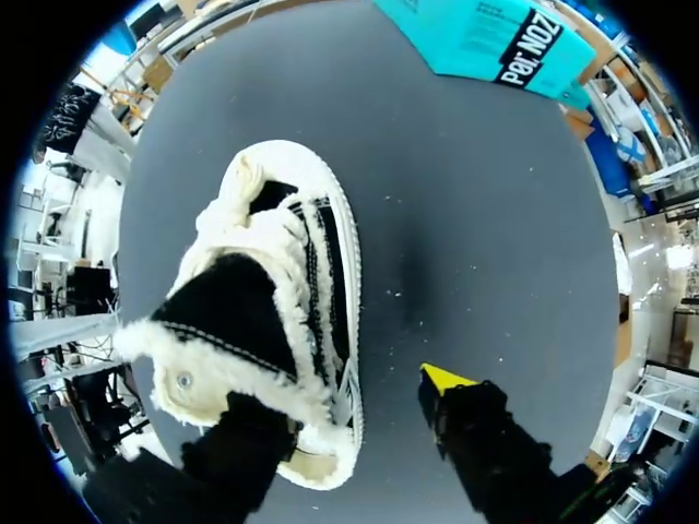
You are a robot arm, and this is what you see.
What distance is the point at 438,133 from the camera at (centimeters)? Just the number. 17.3
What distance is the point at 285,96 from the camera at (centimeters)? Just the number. 17.8
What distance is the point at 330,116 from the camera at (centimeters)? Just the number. 17.6
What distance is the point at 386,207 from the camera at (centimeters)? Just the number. 17.1
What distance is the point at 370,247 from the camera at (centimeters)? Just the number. 17.0
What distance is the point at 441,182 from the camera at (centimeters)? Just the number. 17.1
